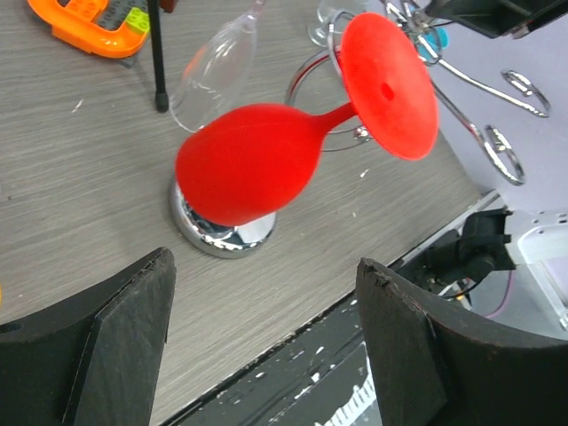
Question: Kindly provide the distance between the surface at (335,271) and the surface at (171,229).
A. 25.6in
B. 5.8in
C. 15.6in
D. 9.5in
Answer: D

Question: Compared with the surface at (552,182), is the surface at (127,74) closer to the camera?
A. No
B. Yes
Answer: B

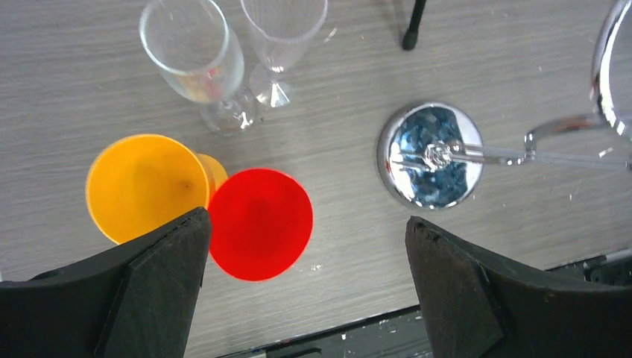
Question: Kindly provide the distance between the surface at (512,215) and the surface at (203,68).
A. 18.1in
B. 8.4in
C. 38.7in
Answer: A

Question: Compared with the surface at (143,145), is the surface at (536,336) closer to the camera?
A. No
B. Yes
Answer: B

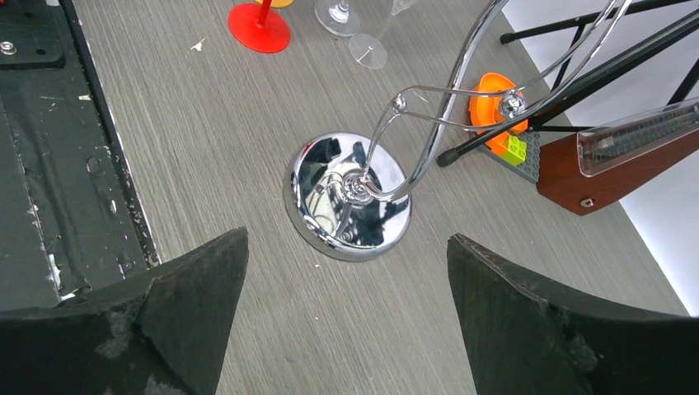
Question: Kindly provide the distance between the surface at (646,302) and the surface at (175,118).
A. 52.2in
B. 28.1in
Answer: B

Question: Compared with the surface at (646,302), is the surface at (55,53) closer to the camera?
A. Yes
B. No
Answer: A

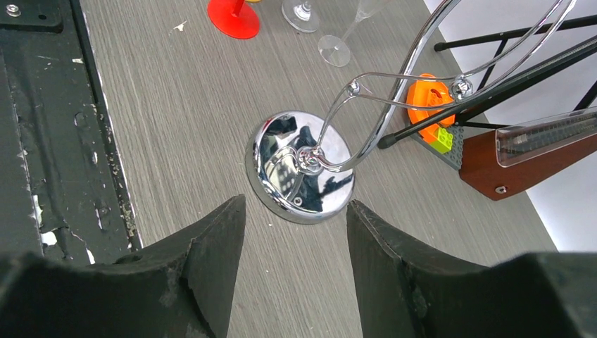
Question: Kindly provide the distance between the surface at (345,17) and the surface at (324,62).
A. 5.4in
B. 7.7in
Answer: A

Question: Compared with the surface at (345,17), is the surface at (47,42) closer to the camera?
A. No
B. Yes
Answer: B

